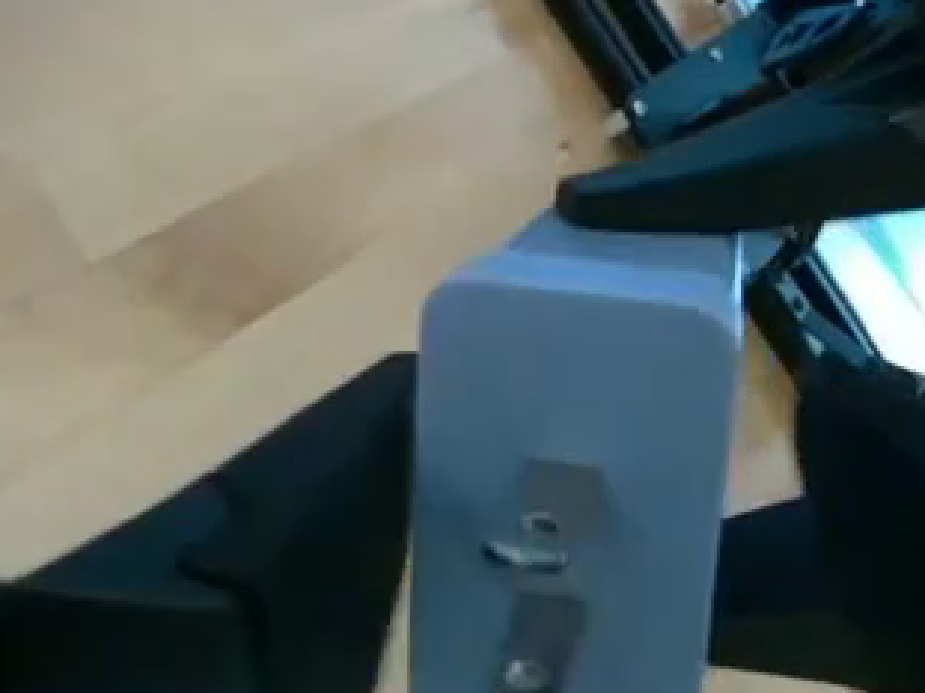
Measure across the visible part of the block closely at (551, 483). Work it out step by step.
True size ~ 2.7 cm
Edge pixels: (413, 471), (724, 500)
Size in pixels = sqrt((724 - 413)**2 + (500 - 471)**2) = 312 px
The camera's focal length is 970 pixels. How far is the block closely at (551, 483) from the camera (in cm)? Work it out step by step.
Depth = focal length * true size / size in pixels = 970 * 2.7 / 312 = 8.4 cm
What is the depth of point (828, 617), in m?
0.119
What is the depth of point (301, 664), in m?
0.068
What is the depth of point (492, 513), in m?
0.085
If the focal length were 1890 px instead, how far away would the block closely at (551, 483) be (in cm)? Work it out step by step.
Depth = focal length * true size / size in pixels = 1890 * 2.7 / 312 = 16.4 cm
